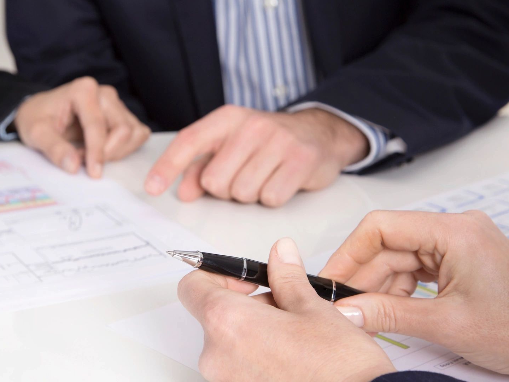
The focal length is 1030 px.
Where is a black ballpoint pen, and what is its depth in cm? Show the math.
Pixel: (257, 272)
Edge pixels: (167, 252), (362, 292)
Apparent size = sqrt((362 - 167)^2 + (292 - 252)^2) = 199 px
True size: about 11.0 cm
Distance = focal length * true size / apparent size = 1030 * 11.0 / 199 = 56.9 cm
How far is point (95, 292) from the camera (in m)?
0.647
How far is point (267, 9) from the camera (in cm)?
108.6
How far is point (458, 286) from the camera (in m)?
0.564
